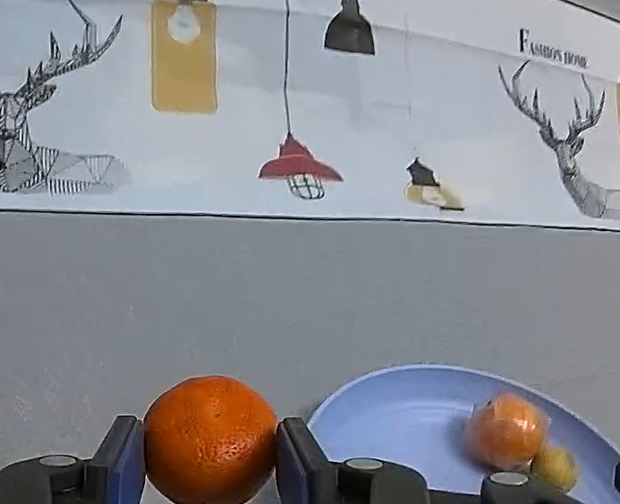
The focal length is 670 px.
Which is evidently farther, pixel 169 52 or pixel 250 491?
pixel 169 52

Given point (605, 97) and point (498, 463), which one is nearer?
point (498, 463)

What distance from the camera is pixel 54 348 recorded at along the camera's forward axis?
342mm

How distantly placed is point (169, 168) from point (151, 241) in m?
0.102

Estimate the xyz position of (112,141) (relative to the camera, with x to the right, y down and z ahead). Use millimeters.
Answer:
(-166, -94, 542)

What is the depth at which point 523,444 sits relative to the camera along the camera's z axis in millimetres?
328

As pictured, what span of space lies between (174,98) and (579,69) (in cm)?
53.1

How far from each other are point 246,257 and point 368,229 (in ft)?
0.424

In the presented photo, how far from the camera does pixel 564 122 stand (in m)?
0.779

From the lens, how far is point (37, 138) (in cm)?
51.5

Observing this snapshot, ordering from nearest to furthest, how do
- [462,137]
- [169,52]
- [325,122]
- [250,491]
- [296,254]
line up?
[250,491] → [296,254] → [169,52] → [325,122] → [462,137]

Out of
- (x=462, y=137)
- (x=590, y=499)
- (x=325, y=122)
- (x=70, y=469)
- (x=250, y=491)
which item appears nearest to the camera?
(x=70, y=469)

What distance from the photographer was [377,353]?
0.416m

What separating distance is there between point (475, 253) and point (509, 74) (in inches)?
10.99

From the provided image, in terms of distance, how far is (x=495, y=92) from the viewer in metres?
0.731

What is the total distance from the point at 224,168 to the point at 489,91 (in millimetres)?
342

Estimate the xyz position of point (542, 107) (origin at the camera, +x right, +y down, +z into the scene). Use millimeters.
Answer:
(286, -174, 764)

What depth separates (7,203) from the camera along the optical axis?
1.501 ft

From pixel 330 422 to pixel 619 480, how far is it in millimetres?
147

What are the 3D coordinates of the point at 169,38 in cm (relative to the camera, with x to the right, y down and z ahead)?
(-12.4, -19.7, 57.8)

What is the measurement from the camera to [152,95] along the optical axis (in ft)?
1.861

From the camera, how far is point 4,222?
0.436m
